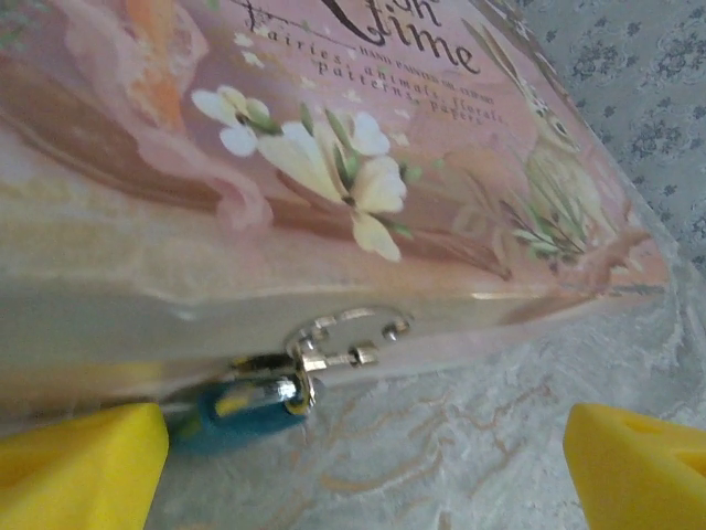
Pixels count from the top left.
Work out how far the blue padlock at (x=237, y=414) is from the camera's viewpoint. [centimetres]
8.9cm.
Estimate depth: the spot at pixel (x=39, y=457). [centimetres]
7.0cm.
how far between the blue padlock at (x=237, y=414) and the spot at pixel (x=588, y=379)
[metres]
roughly 0.221m
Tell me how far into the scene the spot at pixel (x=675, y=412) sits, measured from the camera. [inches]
Close to 11.2in.
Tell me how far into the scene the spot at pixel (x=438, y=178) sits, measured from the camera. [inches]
Depth: 3.4in.
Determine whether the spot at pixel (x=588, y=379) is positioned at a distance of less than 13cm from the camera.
no
